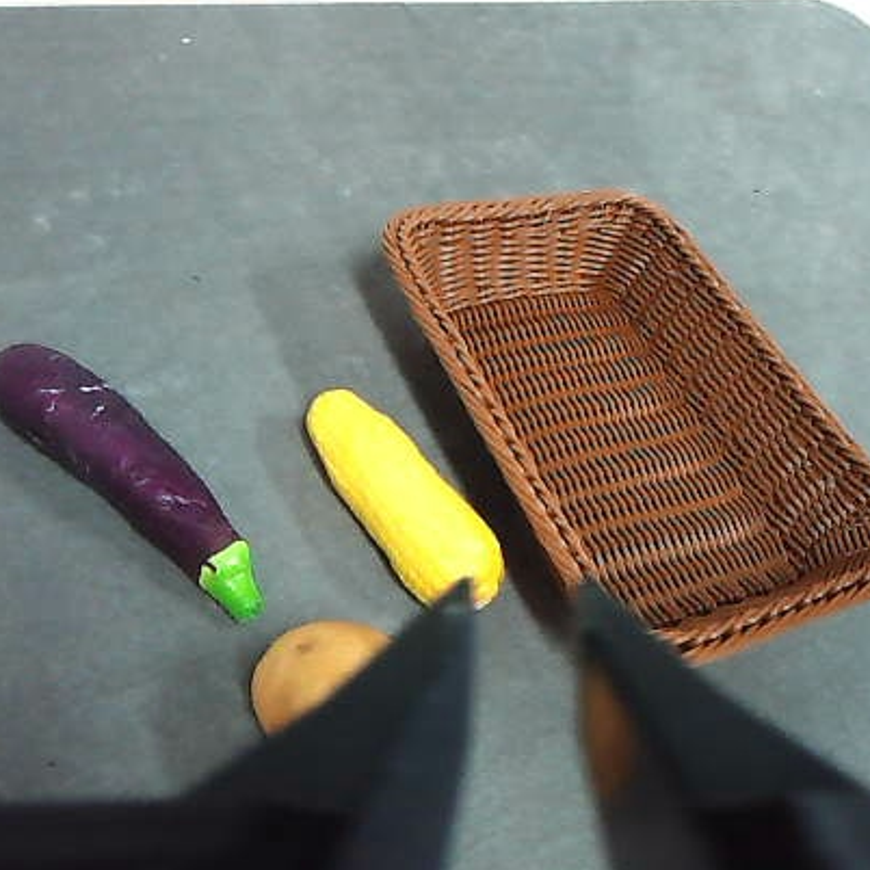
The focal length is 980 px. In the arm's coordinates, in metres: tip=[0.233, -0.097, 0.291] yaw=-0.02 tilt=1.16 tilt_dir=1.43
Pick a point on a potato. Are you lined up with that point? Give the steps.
Potato: at (317, 671)
Where the gripper would land if it went straight down: below the picture
Gap right in the picture: about -0.020 m
Gap up in the picture: about 0.115 m
Picture right, in the arm's axes = (cos(yaw), sin(yaw)) = (cos(-0.02), sin(-0.02)) = (1.000, -0.020)
Picture up, in the arm's axes = (-sin(yaw), cos(yaw)) = (0.020, 1.000)
Move = gap right * picture right + gap up * picture up = -0.020 * (1.000, -0.020) + 0.115 * (0.020, 1.000) = (-0.018, 0.115) m
Goal = tip + move = (0.233, -0.097) + (-0.018, 0.115) = (0.215, 0.018) m
Length of the move = sqrt((-0.018)^2 + 0.115^2) = 0.116 m
Lined up (within 0.02 m)? 0.116 >= 0.02, so no
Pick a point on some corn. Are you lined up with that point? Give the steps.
Corn: at (403, 498)
Where the gripper would land if it went straight down: below the picture
Gap right in the picture: about 0.006 m
Gap up in the picture: about 0.212 m
Picture right, in the arm's axes = (cos(yaw), sin(yaw)) = (cos(-0.02), sin(-0.02)) = (1.000, -0.020)
Picture up, in the arm's axes = (-sin(yaw), cos(yaw)) = (0.020, 1.000)
Move = gap right * picture right + gap up * picture up = 0.006 * (1.000, -0.020) + 0.212 * (0.020, 1.000) = (0.010, 0.212) m
Goal = tip + move = (0.233, -0.097) + (0.010, 0.212) = (0.243, 0.115) m
Length of the move = sqrt(0.010^2 + 0.212^2) = 0.212 m
Lined up (within 0.02 m)? 0.212 >= 0.02, so no
